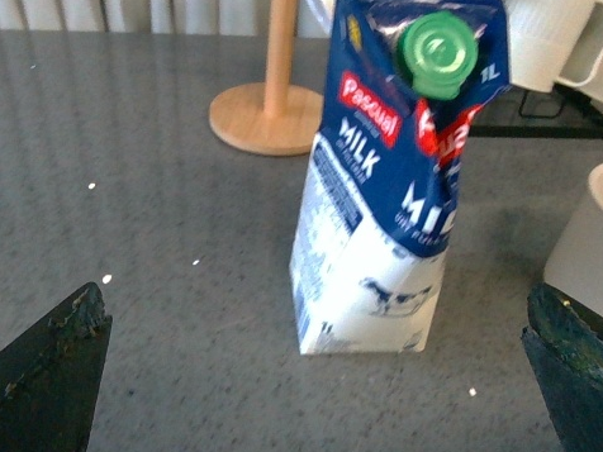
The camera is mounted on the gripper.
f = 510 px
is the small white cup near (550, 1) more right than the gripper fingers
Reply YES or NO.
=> YES
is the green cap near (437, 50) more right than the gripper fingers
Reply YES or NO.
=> YES
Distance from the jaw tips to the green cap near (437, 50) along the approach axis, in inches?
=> 4.5 in
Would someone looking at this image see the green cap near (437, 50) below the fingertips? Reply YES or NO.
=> NO
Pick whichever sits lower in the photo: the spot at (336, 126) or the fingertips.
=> the fingertips
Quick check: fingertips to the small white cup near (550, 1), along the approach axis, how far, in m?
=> 0.360 m
